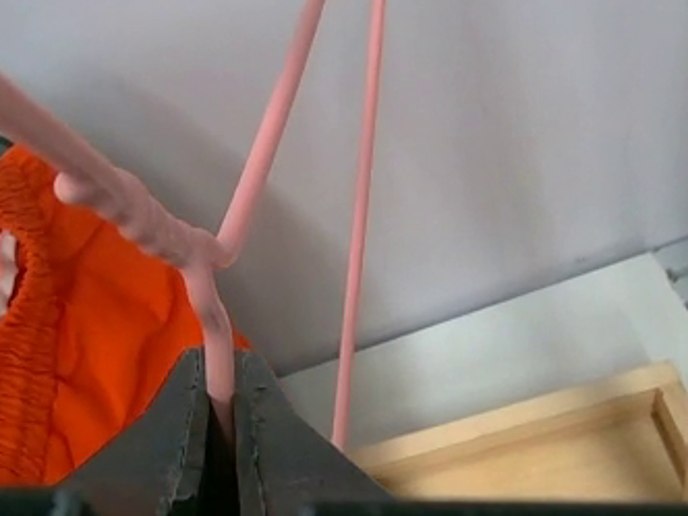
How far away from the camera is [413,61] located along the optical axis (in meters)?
0.41

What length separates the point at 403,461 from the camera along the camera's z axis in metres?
0.54

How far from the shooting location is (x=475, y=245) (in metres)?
0.56

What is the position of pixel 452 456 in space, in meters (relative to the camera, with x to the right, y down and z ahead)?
(0.072, 0.126, 0.548)

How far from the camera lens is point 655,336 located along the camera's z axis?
568 mm

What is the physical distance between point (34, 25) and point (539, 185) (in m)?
0.32

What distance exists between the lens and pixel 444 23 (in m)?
0.40

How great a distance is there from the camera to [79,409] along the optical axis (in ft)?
1.02

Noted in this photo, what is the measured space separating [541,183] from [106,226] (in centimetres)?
29.0

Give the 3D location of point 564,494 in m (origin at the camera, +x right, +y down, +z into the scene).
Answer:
(0.139, 0.147, 0.538)

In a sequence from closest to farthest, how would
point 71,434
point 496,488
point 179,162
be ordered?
point 71,434, point 179,162, point 496,488

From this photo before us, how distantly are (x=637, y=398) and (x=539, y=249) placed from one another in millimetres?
117

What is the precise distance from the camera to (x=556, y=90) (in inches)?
18.04

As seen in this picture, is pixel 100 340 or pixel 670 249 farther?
pixel 670 249

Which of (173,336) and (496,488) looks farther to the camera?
(496,488)

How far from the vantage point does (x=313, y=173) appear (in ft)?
1.52

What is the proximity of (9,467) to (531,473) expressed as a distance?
1.205 ft

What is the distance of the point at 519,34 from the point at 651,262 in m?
0.25

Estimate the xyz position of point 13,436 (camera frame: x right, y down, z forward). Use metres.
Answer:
(-0.116, 0.062, 0.280)

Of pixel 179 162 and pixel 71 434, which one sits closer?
pixel 71 434

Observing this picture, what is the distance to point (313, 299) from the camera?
567 mm

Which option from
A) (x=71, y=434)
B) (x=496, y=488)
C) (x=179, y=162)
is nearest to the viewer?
(x=71, y=434)

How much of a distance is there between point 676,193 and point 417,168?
0.20 metres
